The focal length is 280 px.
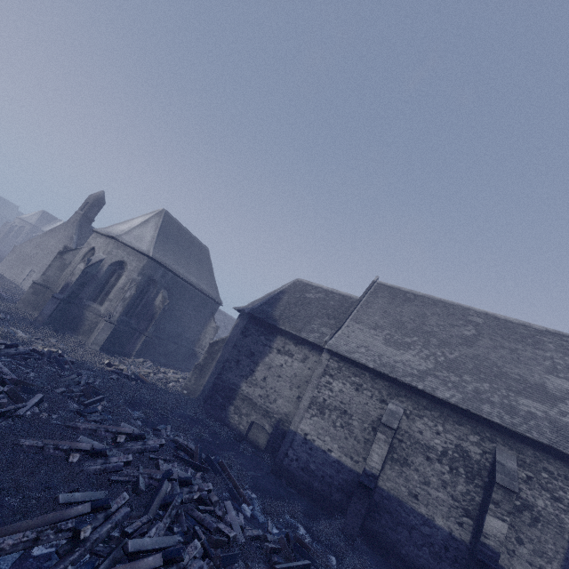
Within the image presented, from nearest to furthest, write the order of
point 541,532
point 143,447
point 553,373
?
point 143,447
point 541,532
point 553,373

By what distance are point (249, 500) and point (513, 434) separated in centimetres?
1105

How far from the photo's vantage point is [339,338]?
16500 millimetres

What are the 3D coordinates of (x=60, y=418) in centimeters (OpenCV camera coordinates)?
(-750, 447, 950)

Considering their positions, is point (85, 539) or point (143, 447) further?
point (143, 447)

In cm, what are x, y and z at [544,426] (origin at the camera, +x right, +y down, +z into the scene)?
(1060, 578, 1160)

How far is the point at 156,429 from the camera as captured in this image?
1235cm

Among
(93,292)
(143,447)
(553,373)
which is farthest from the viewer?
(93,292)

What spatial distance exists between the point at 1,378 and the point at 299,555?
11.3m

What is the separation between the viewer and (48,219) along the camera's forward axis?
73188mm

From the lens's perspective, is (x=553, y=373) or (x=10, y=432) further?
(x=553, y=373)

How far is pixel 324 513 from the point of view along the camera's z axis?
12969 mm

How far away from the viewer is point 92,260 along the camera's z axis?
19938 mm

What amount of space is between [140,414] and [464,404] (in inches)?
572

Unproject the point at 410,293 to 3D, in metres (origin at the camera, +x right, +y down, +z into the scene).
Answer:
(8.53, 0.63, 19.30)

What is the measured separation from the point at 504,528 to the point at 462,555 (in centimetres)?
215

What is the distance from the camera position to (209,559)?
654cm

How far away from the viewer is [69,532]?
5367 millimetres

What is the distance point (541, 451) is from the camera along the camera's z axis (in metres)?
11.3

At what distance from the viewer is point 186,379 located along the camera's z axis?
2261 centimetres

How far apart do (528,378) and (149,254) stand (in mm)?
24363

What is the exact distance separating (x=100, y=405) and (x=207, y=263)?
19.5 metres

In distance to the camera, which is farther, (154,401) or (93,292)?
(93,292)
